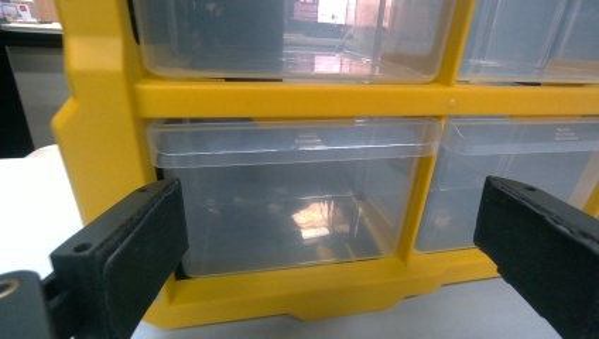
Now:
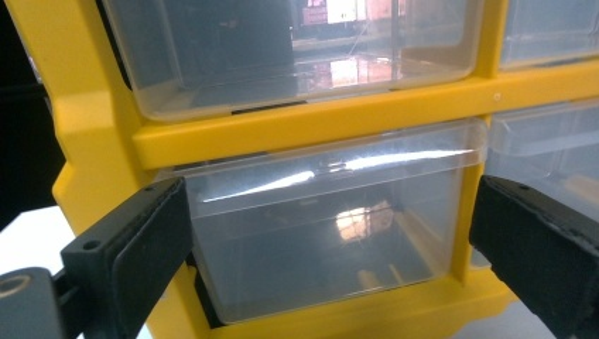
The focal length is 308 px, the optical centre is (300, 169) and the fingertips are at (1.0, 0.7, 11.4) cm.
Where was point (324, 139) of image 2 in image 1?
[305, 114]
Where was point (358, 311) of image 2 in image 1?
[312, 277]
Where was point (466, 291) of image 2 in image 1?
[408, 270]
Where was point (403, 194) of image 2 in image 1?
[365, 184]
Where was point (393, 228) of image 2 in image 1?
[353, 213]
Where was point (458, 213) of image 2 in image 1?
[409, 202]
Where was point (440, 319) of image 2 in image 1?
[382, 292]
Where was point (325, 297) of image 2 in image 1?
[284, 263]
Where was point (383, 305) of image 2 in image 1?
[335, 275]
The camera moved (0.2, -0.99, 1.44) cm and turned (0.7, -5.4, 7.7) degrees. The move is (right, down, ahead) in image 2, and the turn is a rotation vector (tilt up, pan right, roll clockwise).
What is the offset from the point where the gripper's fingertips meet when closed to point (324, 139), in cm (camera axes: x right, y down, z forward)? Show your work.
In image 1: (305, 114)
Lens distortion: small
Corrected for the turn = (305, 114) rotated by (-0.7, 5.4, -7.7) degrees = (327, 115)
Disparity in y = 115 − 139 = -24 px
Pixels from centre = 115 − 169 = -54 px
Depth = (focal length × move down − pixels from centre × move ahead) / disparity = (308 × (-0.99) − (-54) × 1.44) / (-24) = (-304.92 − (-77.76)) / (-24) = -227.16 / (-24) = 9.5 cm
Right of the camera = (x − centre x) × depth / focal length = (324 − 300) × 9.5 / 308 = 0.7 cm
Down from the camera = (y − centre y) × depth / focal length = (139 − 169) × 9.5 / 308 = -0.9 cm
Offset = (right, down, depth) − fingertips = (0.7, -0.9, 9.5) − (1.0, 0.7, 11.4) = (-0.3, -1.6, -1.9) cm
Would the fingertips close on that exact spot? no
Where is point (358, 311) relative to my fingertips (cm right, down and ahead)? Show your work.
In image 1: (312, 277)
Lens distortion: small
Corrected for the turn = (312, 277) rotated by (-0.7, 5.4, -7.7) degrees = (356, 278)
Disparity in y = 278 − 311 = -33 px
Pixels from centre = 278 − 169 = 109 px
Depth = (focal length × move down − pixels from centre × move ahead) / disparity = (308 × (-0.99) − 109 × 1.44) / (-33) = (-304.92 − 156.96) / (-33) = -461.88 / (-33) = 14.0 cm
Right of the camera = (x − centre x) × depth / focal length = (358 − 300) × 14.0 / 308 = 2.6 cm
Down from the camera = (y − centre y) × depth / focal length = (311 − 169) × 14.0 / 308 = 6.5 cm
Offset = (right, down, depth) − fingertips = (2.6, 6.5, 14.0) − (1.0, 0.7, 11.4) = (1.6, 5.8, 2.6) cm
Would the fingertips close on that exact spot? no
